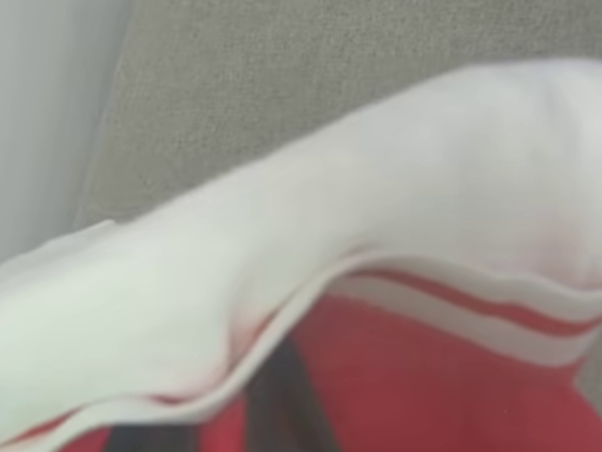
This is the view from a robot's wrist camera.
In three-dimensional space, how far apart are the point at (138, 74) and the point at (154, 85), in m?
0.015
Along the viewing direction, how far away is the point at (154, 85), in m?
0.439
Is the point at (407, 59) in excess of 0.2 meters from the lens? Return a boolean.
True
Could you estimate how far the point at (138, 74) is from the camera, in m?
0.446
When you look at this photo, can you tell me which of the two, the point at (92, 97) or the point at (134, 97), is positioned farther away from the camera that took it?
point at (92, 97)
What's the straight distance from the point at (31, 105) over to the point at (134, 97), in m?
0.149
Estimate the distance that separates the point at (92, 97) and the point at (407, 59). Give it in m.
0.322
